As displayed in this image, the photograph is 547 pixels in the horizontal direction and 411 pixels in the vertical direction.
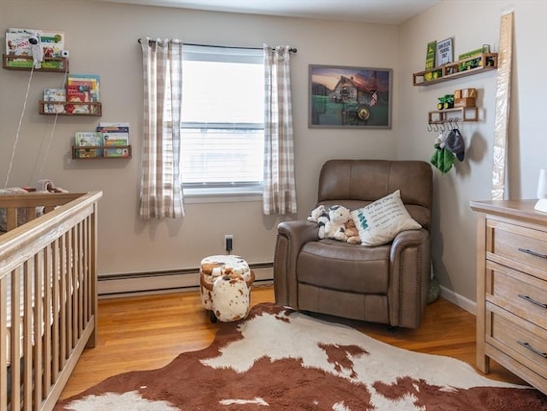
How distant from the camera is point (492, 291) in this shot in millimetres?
1998

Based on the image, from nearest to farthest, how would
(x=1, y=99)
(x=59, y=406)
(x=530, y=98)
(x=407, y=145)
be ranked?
1. (x=59, y=406)
2. (x=530, y=98)
3. (x=1, y=99)
4. (x=407, y=145)

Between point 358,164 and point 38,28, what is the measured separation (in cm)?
248

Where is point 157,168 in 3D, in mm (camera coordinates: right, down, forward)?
(-863, -271, 3275)

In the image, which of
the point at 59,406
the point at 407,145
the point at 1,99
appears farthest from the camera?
the point at 407,145

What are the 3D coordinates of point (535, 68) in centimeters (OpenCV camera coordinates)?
(143, -74, 234)

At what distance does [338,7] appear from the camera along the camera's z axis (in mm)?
3317

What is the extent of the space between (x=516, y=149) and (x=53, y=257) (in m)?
2.46

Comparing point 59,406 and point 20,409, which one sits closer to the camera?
point 20,409

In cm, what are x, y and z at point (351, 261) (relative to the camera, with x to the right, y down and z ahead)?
(46, 33, 256)

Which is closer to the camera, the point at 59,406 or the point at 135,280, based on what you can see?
the point at 59,406

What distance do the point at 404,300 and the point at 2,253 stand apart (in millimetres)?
1989

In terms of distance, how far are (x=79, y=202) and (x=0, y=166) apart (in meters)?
1.46

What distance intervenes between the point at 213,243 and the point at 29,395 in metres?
2.11

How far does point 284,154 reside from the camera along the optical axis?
3503 millimetres

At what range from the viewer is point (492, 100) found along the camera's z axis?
105 inches

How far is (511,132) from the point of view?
8.29ft

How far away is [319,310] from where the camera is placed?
2.71 m

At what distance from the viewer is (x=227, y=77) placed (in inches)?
136

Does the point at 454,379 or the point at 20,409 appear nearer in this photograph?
the point at 20,409

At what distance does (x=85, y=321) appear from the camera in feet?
7.65

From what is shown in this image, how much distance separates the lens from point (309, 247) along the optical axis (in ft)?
9.08

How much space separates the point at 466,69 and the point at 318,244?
4.76ft
